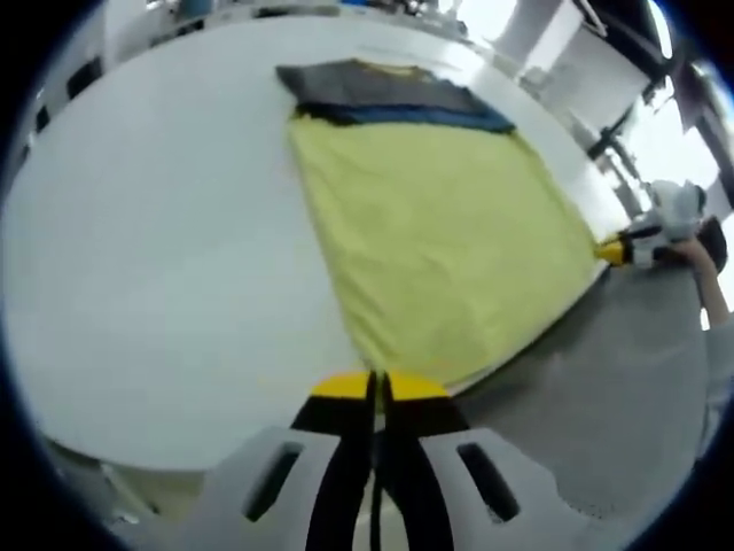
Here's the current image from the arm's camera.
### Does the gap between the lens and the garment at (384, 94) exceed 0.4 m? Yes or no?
no

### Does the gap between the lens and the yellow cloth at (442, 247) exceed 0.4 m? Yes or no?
no

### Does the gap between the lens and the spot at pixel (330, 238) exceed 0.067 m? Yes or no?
yes

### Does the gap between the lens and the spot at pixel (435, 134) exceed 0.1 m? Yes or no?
yes

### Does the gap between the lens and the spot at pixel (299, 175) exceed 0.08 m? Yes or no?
yes

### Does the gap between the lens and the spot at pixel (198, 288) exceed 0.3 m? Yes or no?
no

